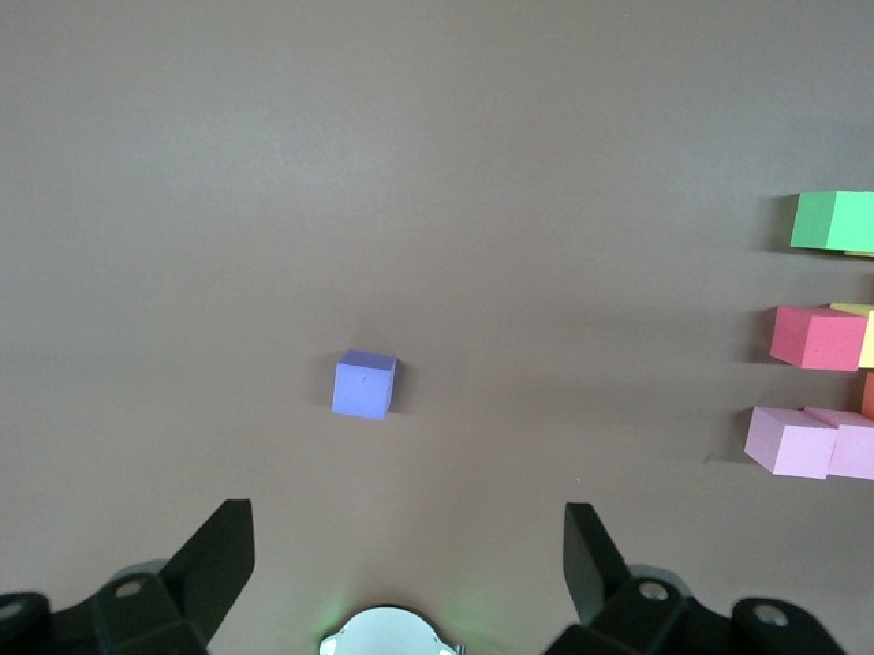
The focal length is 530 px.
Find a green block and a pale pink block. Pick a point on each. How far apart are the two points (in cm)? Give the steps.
Green block: at (833, 219), depth ≈ 53.4 cm
Pale pink block: at (794, 444), depth ≈ 57.9 cm
Difference across the image ≈ 23.9 cm
Depth difference = 57.9 - 53.4 = 4.5 cm
Distance = √(difference across the image² + depth difference²) = √(23.9² + 4.5²) = 24.3 cm
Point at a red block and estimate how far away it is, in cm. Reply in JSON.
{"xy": [814, 337], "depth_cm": 55.3}
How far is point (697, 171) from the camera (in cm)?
58.9
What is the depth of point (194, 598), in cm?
11.8
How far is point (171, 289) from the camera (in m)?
0.64
